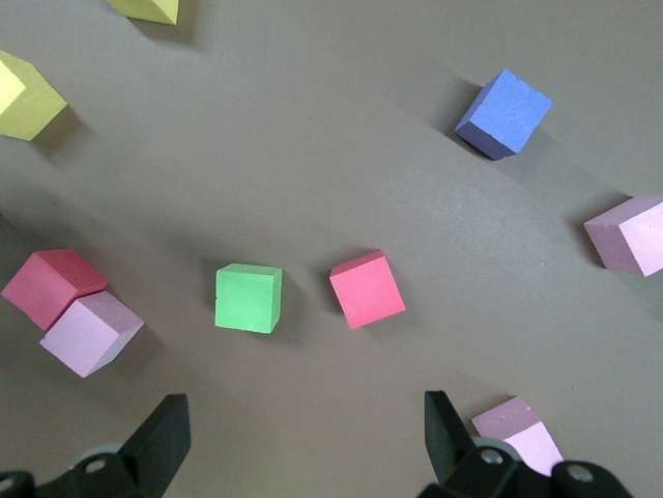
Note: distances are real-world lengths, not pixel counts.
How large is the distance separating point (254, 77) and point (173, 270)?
0.24 m

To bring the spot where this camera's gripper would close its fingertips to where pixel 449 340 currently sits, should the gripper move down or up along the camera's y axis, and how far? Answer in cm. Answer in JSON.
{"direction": "down", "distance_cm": 4.5}

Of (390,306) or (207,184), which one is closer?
(390,306)

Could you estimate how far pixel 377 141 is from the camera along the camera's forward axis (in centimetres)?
44.7

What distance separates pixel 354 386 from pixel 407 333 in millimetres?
89

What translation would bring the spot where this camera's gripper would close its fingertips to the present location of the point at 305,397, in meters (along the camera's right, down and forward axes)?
(-0.023, 0.116, 0.314)

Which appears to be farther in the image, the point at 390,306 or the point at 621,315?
the point at 621,315

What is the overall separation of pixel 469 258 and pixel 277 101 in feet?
0.92

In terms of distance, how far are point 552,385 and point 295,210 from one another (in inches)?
14.23

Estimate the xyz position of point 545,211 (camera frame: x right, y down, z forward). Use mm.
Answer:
(237, -44, 447)

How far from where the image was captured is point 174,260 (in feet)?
1.54

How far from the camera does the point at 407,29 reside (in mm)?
435

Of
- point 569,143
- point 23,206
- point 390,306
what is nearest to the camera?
point 390,306

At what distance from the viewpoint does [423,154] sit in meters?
0.45

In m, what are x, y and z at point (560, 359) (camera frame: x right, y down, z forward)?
(0.263, 0.126, 0.461)

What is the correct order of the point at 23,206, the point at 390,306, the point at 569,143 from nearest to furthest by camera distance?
the point at 390,306, the point at 569,143, the point at 23,206

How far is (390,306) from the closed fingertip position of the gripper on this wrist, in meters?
0.25

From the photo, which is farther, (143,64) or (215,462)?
(215,462)

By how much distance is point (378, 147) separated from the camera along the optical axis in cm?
44.7

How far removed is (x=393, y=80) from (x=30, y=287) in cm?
44.4

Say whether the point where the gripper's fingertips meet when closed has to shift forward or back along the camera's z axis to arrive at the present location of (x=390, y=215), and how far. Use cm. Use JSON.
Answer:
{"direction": "forward", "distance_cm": 29.0}

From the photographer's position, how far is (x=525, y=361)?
1.518 feet

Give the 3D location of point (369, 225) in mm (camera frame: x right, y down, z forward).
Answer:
(40, -28, 456)

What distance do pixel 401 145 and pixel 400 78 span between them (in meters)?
0.07

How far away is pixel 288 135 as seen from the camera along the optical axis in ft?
1.48

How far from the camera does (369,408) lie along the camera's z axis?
47.6 centimetres

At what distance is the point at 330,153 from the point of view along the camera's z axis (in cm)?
45.0
